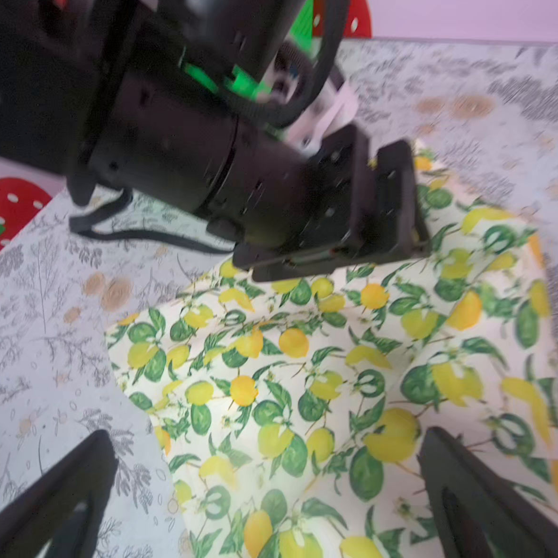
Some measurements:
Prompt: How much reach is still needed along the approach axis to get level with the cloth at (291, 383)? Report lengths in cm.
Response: In the gripper's forward direction, the gap from the tips to the cloth at (291, 383) measures 12.1 centimeters.

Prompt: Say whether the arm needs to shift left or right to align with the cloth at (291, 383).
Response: From the hand's current position, the cloth at (291, 383) is to the right.

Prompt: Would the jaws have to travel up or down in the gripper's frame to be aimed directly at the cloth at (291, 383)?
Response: In the end effector's frame, pointing straight at the cloth at (291, 383) requires the gripper to move down.

